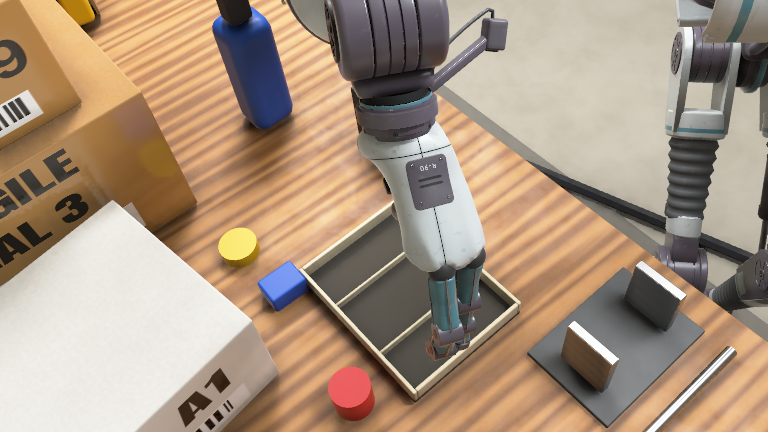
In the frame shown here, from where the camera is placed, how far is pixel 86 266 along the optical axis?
3.147 feet

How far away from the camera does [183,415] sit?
0.882m

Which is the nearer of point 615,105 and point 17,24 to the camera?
point 17,24

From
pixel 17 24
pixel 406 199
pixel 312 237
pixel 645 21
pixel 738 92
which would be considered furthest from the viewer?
pixel 645 21

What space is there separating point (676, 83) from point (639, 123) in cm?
97.4

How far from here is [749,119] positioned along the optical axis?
90.01 inches

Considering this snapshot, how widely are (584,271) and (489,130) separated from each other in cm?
133.6

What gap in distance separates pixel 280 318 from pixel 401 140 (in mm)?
568

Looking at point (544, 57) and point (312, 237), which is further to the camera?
point (544, 57)

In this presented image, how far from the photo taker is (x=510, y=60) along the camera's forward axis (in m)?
2.537

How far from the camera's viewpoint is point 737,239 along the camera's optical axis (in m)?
2.043

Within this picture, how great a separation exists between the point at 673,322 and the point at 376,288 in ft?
1.359

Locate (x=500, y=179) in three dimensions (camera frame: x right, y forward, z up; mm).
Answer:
(189, 1178, 59)

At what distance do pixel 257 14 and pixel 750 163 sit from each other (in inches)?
66.18

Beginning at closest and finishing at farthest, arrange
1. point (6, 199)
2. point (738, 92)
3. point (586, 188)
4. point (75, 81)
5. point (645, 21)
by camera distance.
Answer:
1. point (6, 199)
2. point (75, 81)
3. point (586, 188)
4. point (738, 92)
5. point (645, 21)

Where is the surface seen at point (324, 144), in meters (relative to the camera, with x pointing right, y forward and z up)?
(-0.103, 1.257, 0.124)

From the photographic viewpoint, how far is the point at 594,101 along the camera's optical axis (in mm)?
2390

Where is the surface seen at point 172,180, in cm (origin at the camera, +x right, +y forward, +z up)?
(-33.1, 113.8, 5.6)

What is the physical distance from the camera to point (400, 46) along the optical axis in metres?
0.526

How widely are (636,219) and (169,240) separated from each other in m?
1.433

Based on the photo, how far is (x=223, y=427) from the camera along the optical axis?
976 mm

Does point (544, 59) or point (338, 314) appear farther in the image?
point (544, 59)

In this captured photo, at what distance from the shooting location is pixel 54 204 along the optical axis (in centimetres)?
101.6
